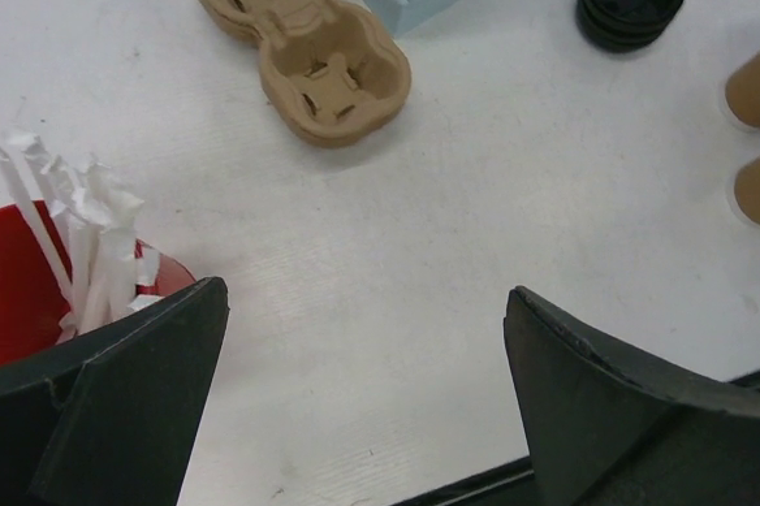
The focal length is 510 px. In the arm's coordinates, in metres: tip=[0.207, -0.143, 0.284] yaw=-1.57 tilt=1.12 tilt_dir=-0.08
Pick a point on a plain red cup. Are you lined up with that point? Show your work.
Plain red cup: at (17, 306)
Where the gripper would land if lowered vertically: (326, 332)
Offset right in the image ≈ -0.178 m
Offset up in the image ≈ 0.007 m
Image right, in the arm's axes = (cos(yaw), sin(yaw)) = (cos(-1.57), sin(-1.57)) = (0.001, -1.000)
Image up, in the arm's axes = (-sin(yaw), cos(yaw)) = (1.000, 0.001)
Move = offset right × image right + offset up × image up = -0.178 × (0.001, -1.000) + 0.007 × (1.000, 0.001) = (0.007, 0.178) m
Target = tip + move = (0.207, -0.143) + (0.007, 0.178) = (0.214, 0.035) m
Length of the move = √(0.007² + 0.178²) = 0.178 m
Lined up (within 0.02 m)? 0.178 ≥ 0.02, so no
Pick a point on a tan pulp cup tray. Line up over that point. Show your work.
Tan pulp cup tray: at (333, 69)
Where the gripper would land if lowered vertically: (326, 332)
Offset right in the image ≈ -0.002 m
Offset up in the image ≈ 0.218 m
Image right, in the arm's axes = (cos(yaw), sin(yaw)) = (cos(-1.57), sin(-1.57)) = (0.001, -1.000)
Image up, in the arm's axes = (-sin(yaw), cos(yaw)) = (1.000, 0.001)
Move = offset right × image right + offset up × image up = -0.002 × (0.001, -1.000) + 0.218 × (1.000, 0.001) = (0.218, 0.002) m
Target = tip + move = (0.207, -0.143) + (0.218, 0.002) = (0.425, -0.141) m
Length of the move = √(0.218² + 0.002²) = 0.218 m
Lined up to begin with (within 0.02 m)? 0.218 ≥ 0.02, so no
